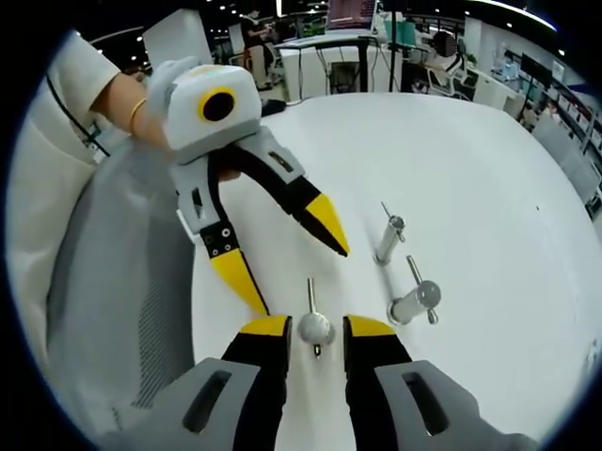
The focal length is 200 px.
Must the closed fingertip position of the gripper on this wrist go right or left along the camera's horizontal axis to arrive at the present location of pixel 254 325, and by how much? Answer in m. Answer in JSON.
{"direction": "left", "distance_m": 0.034}

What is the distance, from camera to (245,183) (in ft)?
0.910

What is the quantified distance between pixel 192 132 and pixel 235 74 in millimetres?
48

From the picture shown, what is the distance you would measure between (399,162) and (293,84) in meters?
1.965

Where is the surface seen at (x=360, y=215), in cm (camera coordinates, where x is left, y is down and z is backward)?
(-5.7, -1.6, -22.3)

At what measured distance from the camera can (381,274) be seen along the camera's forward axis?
18.2 cm

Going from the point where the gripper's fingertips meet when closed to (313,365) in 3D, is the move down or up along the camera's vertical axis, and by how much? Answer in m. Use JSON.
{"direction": "down", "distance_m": 0.055}

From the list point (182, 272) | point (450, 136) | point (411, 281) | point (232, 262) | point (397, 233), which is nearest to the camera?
point (232, 262)

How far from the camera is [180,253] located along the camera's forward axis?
23.7 cm

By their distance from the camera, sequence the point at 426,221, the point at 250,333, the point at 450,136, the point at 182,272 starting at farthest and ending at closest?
the point at 450,136, the point at 182,272, the point at 426,221, the point at 250,333

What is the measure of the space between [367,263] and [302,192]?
0.323 ft

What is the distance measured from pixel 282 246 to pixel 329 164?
14.2cm

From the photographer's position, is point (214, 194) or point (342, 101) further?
point (342, 101)

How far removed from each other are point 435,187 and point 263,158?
229mm

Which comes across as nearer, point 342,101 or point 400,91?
point 342,101

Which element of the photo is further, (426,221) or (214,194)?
(426,221)

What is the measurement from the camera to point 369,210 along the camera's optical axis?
0.741ft

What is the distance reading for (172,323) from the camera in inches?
7.30

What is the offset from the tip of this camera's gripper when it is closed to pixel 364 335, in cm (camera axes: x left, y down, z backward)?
(-2.3, -0.9, 3.9)

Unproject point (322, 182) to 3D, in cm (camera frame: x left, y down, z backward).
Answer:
(-1.5, -6.2, -25.9)

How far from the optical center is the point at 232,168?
6.43 inches

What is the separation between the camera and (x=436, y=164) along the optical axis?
0.262 m

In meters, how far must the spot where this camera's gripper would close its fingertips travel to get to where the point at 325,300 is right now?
0.051

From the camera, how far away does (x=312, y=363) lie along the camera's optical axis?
0.144 m

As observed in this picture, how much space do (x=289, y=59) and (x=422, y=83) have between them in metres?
1.420

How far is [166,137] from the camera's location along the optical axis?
98 millimetres

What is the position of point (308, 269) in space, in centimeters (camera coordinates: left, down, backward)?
(0.3, 4.0, -19.5)
